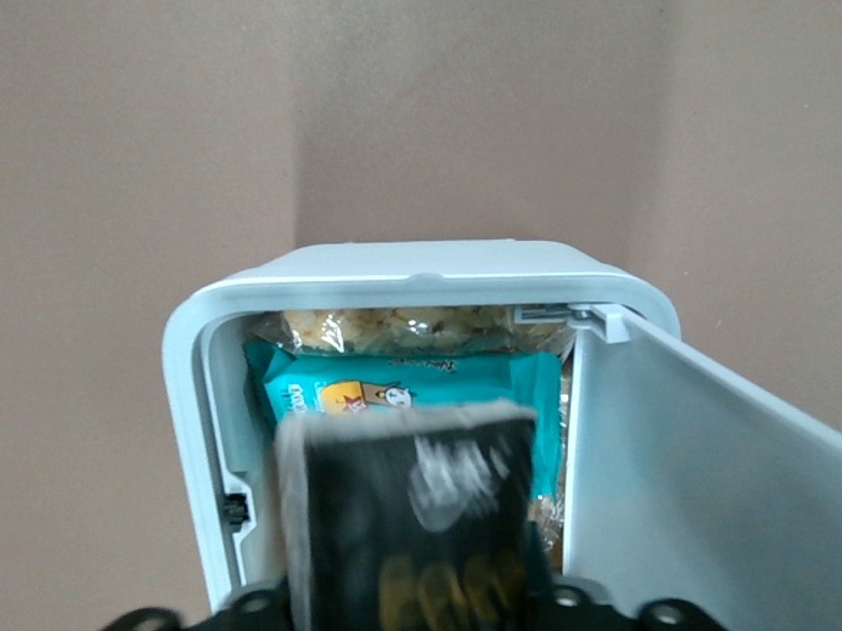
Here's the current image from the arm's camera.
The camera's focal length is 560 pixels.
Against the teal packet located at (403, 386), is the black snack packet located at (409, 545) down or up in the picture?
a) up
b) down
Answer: b)
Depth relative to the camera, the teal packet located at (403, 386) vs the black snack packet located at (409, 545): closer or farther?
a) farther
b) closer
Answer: a)
